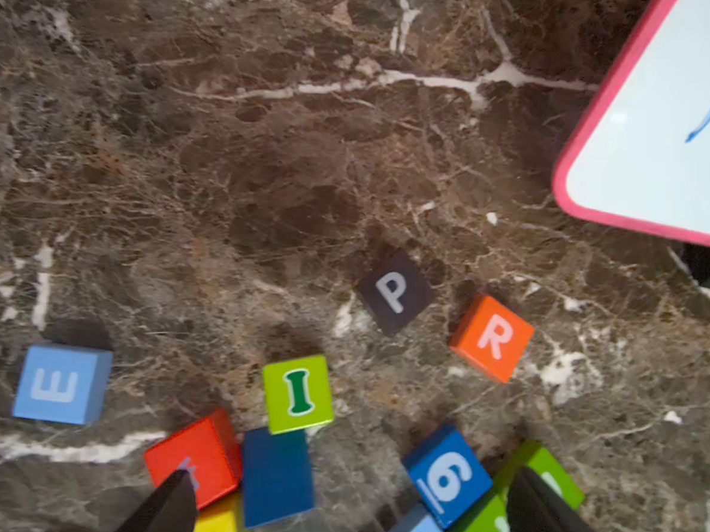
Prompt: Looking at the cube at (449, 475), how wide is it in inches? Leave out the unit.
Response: 1.2

